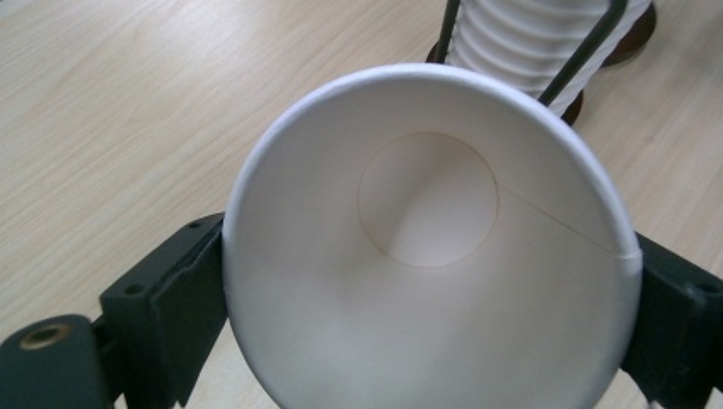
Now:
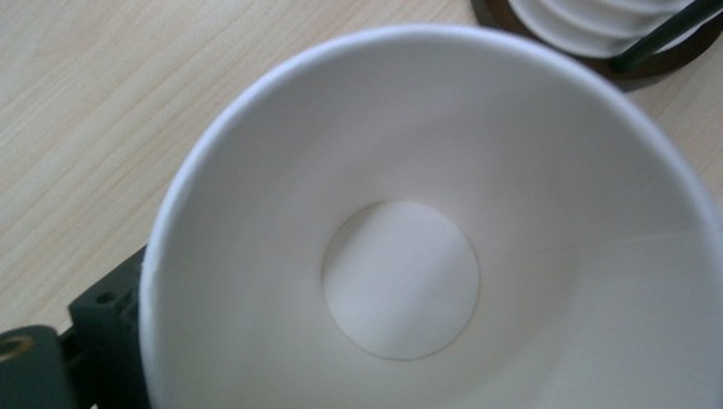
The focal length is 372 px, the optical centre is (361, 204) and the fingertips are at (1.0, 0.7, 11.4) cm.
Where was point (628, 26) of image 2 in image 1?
[525, 84]
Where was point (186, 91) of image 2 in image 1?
[231, 146]
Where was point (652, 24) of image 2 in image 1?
[541, 84]
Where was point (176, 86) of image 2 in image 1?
[224, 143]
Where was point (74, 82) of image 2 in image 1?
[154, 139]
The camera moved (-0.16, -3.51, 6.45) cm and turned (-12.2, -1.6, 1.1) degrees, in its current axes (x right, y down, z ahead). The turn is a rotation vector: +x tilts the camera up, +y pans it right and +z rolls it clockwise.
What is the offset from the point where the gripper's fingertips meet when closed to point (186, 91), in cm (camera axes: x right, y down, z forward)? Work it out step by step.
In image 1: (231, 146)
Lens distortion: small
With the camera's turn undone = (231, 146) rotated by (12.2, 1.6, -1.1) degrees = (234, 64)
Disparity in x = 234 − 186 = 48 px
Pixels from centre = 234 − 361 = -127 px
Depth = (focal length × move right − pixels from centre × move ahead) / disparity = (372 × (-0.16) − (-127) × 6.45) / 48 = (-59.52 − (-819.15)) / 48 = 759.63 / 48 = 15.8 cm
Right of the camera = (x − centre x) × depth / focal length = (186 − 361) × 15.8 / 372 = -7.4 cm
Down from the camera = (y − centre y) × depth / focal length = (91 − 204) × 15.8 / 372 = -4.8 cm
Offset = (right, down, depth) − fingertips = (-7.4, -4.8, 15.8) − (1.0, 0.7, 11.4) = (-8.4, -5.5, 4.4) cm
Between the fingers? no
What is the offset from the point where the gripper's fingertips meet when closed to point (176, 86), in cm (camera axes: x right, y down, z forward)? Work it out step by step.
In image 1: (224, 143)
Lens distortion: small
With the camera's turn undone = (224, 143) rotated by (12.2, 1.6, -1.1) degrees = (226, 61)
Disparity in x = 226 − 176 = 50 px
Pixels from centre = 226 − 361 = -135 px
Depth = (focal length × move right − pixels from centre × move ahead) / disparity = (372 × (-0.16) − (-135) × 6.45) / 50 = (-59.52 − (-870.75)) / 50 = 811.23 / 50 = 16.2 cm
Right of the camera ≈ -8.2 cm
Down from the camera ≈ -5.2 cm
Offset = (right, down, depth) − fingertips = (-8.2, -5.2, 16.2) − (1.0, 0.7, 11.4) = (-9.2, -5.9, 4.8) cm
Between the fingers? no
